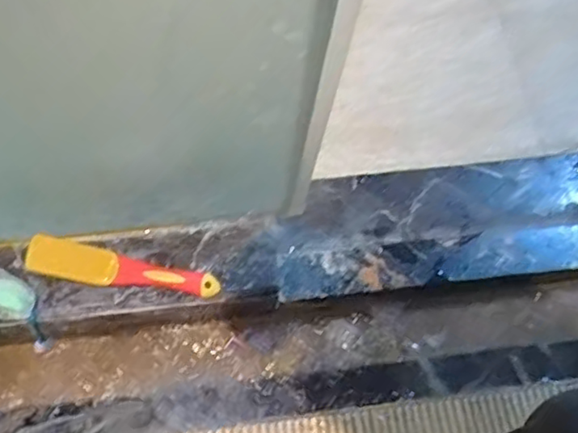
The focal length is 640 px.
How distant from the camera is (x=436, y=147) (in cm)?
73.1

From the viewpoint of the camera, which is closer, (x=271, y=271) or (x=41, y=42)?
(x=41, y=42)

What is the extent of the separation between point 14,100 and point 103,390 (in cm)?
30.3

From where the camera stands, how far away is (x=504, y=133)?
0.736 metres

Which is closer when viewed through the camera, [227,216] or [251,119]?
[251,119]

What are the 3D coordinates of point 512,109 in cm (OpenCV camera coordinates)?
(25.5, -12.3, 74.3)

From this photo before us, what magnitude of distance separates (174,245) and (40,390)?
208 millimetres

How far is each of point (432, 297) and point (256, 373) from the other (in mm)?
197

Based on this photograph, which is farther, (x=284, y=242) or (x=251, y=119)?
(x=284, y=242)

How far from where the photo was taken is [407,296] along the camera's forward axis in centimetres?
66.1

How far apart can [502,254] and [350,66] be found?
0.893 ft

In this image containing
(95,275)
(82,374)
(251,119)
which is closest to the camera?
(251,119)

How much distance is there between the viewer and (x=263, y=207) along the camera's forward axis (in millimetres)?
583

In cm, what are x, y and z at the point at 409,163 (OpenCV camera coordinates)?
(13.5, -6.0, 72.6)

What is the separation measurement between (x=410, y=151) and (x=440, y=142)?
37mm

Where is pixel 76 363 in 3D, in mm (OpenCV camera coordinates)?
(-214, 148, 633)

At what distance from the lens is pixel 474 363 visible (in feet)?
2.154

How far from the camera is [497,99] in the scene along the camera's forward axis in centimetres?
74.3

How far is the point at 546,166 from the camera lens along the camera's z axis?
0.714 meters

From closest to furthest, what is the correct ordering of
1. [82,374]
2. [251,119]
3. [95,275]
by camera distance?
[251,119] < [95,275] < [82,374]

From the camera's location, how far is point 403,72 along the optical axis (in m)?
0.751

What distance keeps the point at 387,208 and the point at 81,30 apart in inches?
15.04

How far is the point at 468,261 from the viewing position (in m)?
0.653
